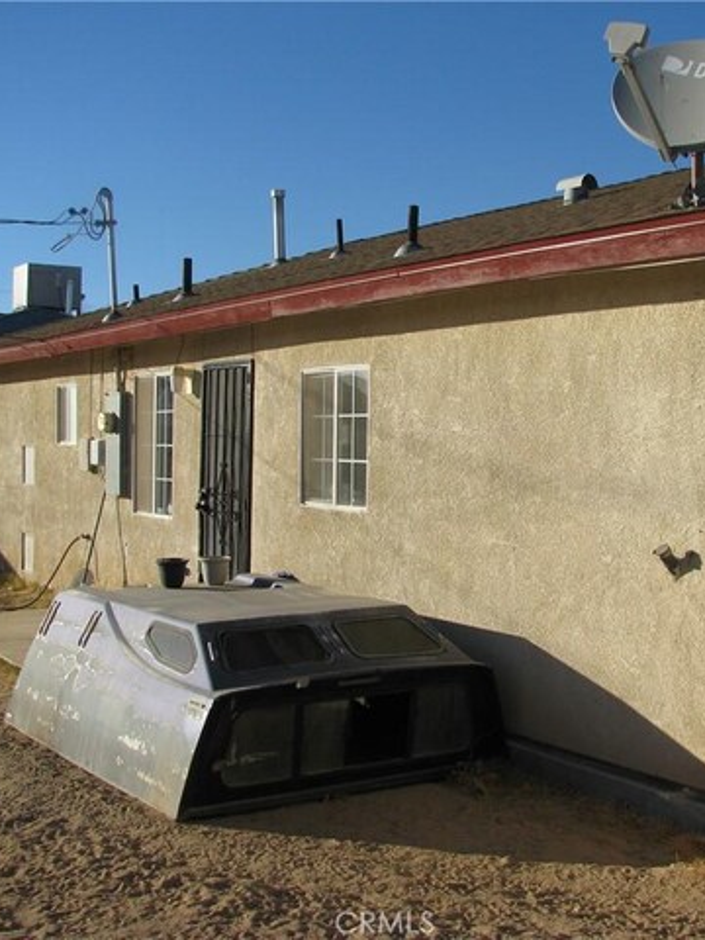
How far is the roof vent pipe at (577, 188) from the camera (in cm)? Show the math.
Edge pixels: (559, 194), (598, 180)
Physical size ≈ 32.5 cm
Size in pixels = sqrt((598 - 559)^2 + (194 - 180)^2) = 41 px
Focal length ≈ 1180 px
Distance = focal length * physical size / size in pixels = 1180 * 32.5 / 41 = 935.4 cm
